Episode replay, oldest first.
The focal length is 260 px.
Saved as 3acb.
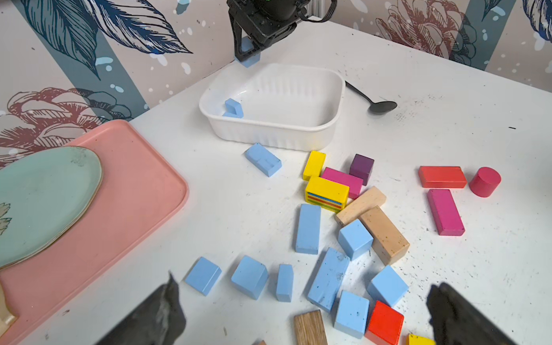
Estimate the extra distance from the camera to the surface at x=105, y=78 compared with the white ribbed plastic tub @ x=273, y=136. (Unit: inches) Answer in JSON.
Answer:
{"value_in": 3.2}
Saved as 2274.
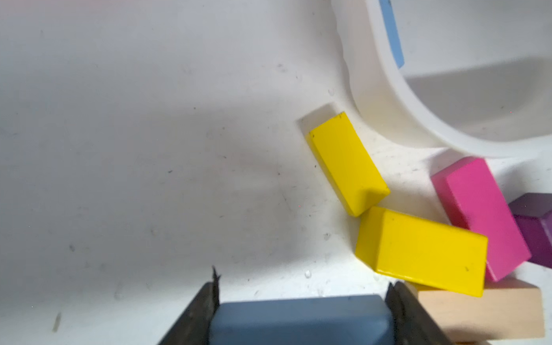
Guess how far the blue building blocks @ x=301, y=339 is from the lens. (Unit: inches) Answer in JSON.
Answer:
{"value_in": 3.3}
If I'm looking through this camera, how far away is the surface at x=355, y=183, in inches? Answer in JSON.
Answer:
{"value_in": 5.6}
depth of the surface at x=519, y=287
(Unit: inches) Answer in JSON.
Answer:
{"value_in": 5.6}
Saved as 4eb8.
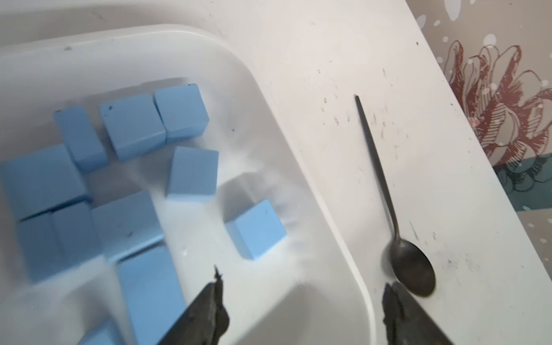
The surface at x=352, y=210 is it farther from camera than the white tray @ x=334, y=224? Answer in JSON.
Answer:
{"value": true}
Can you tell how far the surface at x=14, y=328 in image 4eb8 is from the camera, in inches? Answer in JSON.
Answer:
{"value_in": 6.6}
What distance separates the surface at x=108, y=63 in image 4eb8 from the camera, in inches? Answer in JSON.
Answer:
{"value_in": 6.3}
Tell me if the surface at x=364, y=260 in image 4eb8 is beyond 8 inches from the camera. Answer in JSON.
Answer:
{"value": true}
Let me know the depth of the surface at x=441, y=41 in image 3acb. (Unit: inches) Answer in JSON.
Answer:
{"value_in": 24.2}
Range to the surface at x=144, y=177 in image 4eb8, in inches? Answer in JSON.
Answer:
{"value_in": 7.9}
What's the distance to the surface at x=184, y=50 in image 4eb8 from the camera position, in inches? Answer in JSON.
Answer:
{"value_in": 7.1}
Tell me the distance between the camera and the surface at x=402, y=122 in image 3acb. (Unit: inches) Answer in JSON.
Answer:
{"value_in": 18.5}
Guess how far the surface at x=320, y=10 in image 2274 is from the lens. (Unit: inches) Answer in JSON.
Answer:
{"value_in": 6.2}
